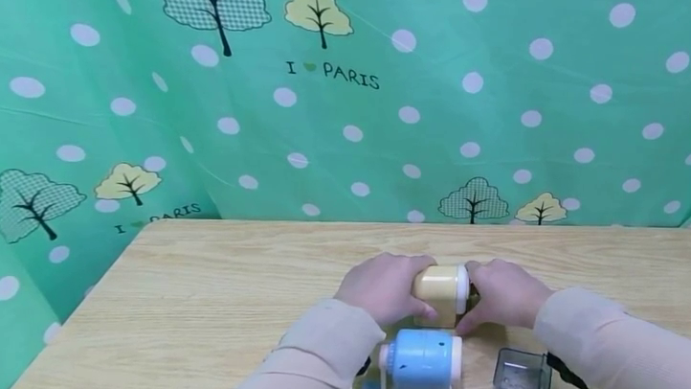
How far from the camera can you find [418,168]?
1.976 ft

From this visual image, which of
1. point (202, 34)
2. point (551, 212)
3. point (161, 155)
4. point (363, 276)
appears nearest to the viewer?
point (363, 276)

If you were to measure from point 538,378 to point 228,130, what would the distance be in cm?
50.1

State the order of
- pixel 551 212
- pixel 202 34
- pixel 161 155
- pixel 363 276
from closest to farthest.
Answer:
pixel 363 276 < pixel 202 34 < pixel 551 212 < pixel 161 155

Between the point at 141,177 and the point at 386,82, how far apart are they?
39.6 centimetres

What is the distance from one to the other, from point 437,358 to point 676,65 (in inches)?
17.14

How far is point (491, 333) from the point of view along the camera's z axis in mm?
515

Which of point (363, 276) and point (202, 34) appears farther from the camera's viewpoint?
point (202, 34)

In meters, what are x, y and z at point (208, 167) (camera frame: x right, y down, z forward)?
(-0.186, -0.042, 0.684)

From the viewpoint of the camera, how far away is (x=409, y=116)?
0.542 m

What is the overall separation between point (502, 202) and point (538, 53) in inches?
9.73

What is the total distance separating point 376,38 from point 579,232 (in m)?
0.427

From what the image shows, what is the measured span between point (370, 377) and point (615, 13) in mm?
487

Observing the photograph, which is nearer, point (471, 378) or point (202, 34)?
point (471, 378)

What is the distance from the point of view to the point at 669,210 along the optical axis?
57.7 cm

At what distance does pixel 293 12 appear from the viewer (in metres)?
0.506

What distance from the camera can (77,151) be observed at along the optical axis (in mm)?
656

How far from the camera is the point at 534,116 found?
517mm

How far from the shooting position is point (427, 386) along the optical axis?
42.4 centimetres

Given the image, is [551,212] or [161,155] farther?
[161,155]

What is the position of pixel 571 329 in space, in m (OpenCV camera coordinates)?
(0.185, 0.125, 0.344)

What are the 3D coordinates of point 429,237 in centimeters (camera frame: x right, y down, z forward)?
(12.3, 7.1, 65.4)

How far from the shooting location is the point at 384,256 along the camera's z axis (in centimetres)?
47.9
